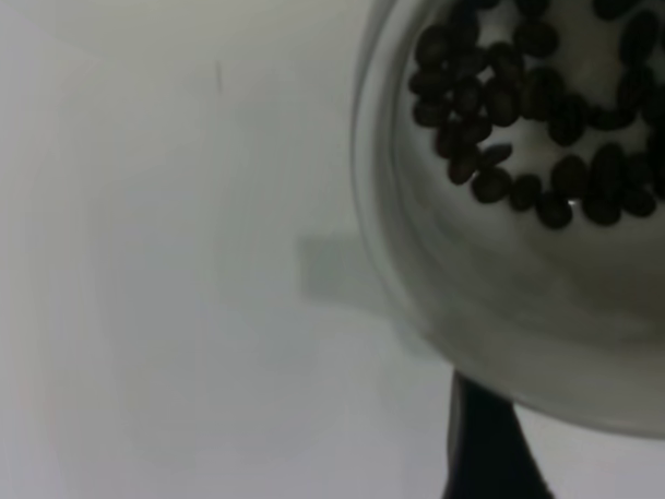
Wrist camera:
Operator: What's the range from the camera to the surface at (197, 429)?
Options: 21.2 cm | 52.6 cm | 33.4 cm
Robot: 21.2 cm
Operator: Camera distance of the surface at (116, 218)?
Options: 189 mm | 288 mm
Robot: 189 mm
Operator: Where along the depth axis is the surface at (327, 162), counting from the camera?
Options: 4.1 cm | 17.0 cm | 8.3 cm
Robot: 17.0 cm
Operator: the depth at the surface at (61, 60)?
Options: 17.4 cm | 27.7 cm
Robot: 17.4 cm
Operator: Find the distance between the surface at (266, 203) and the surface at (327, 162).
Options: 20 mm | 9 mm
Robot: 20 mm
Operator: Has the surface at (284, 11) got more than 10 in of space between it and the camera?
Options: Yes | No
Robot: No
